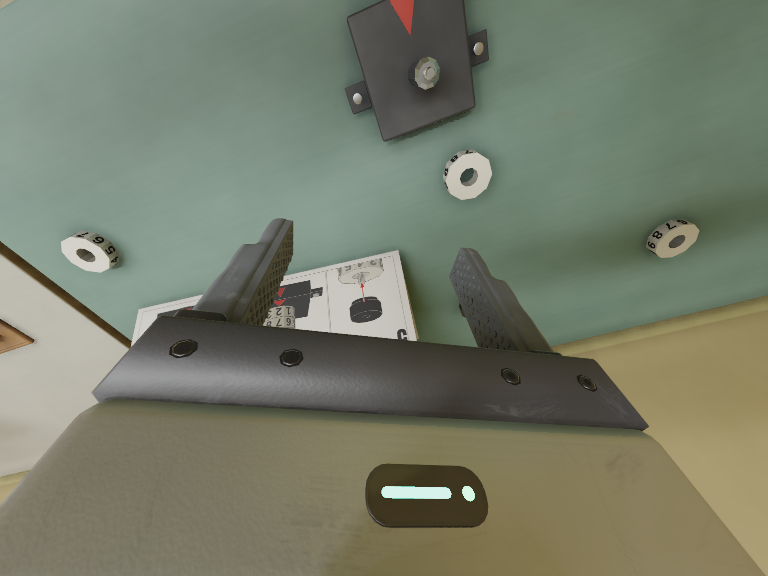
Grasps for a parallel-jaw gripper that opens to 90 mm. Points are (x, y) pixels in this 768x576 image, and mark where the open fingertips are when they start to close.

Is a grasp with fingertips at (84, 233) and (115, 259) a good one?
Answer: No

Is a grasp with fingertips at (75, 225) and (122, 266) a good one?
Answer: Yes

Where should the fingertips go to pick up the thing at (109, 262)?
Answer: [[65, 227], [121, 270]]

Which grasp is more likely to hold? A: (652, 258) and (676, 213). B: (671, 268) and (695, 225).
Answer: A

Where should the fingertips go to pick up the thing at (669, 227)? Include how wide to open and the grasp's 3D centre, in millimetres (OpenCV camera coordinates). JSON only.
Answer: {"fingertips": [[645, 257], [694, 213]], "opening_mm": 76, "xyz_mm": [415, -75, 406]}

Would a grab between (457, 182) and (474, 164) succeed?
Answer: No

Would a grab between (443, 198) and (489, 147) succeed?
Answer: Yes

